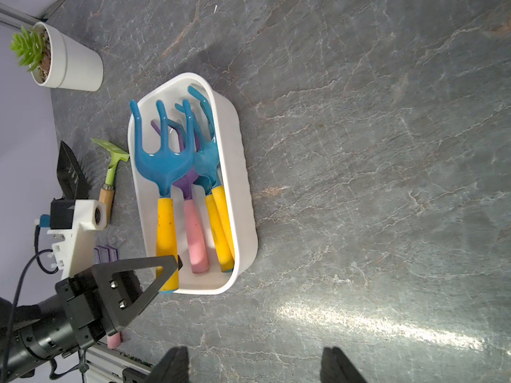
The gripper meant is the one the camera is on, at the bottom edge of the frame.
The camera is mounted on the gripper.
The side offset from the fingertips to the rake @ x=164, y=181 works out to 0.103 metres to the left.
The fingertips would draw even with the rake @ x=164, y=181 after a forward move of 0.223 metres.
